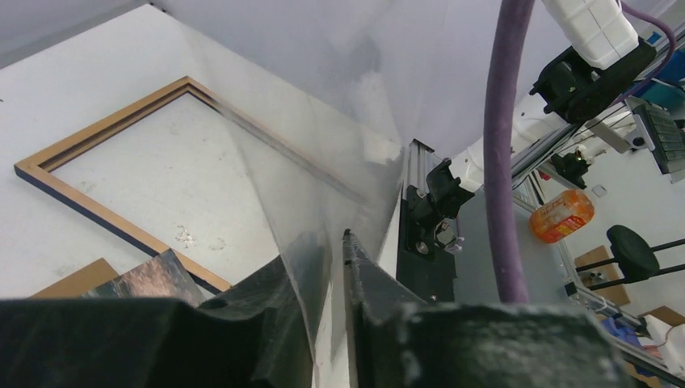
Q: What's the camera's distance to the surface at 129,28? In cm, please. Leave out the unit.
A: 70.5
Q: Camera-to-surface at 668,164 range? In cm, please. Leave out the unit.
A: 66.3
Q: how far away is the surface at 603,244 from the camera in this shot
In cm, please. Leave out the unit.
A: 249.4
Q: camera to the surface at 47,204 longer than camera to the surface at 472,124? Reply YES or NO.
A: NO
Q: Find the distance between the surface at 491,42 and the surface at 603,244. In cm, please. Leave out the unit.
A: 240.8
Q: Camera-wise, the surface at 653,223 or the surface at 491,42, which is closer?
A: surface at 491,42
